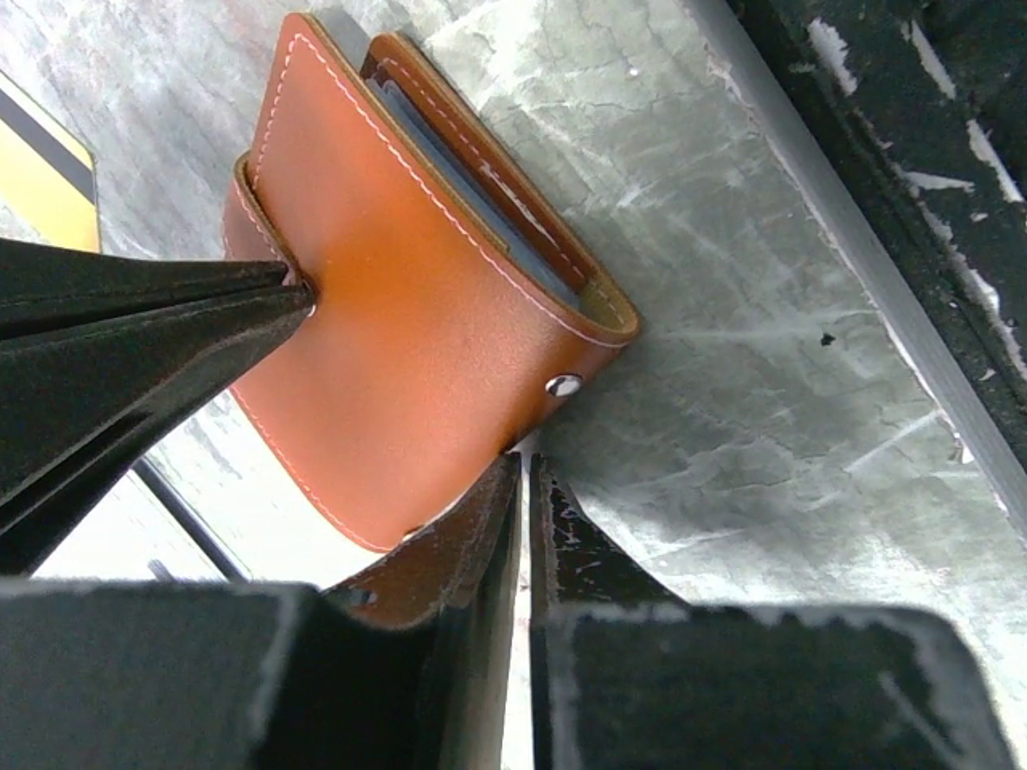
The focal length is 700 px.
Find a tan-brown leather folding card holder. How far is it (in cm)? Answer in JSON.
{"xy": [474, 316], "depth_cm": 12.3}
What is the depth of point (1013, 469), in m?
0.099
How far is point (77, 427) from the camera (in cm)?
9.8
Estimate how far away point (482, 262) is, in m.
0.117
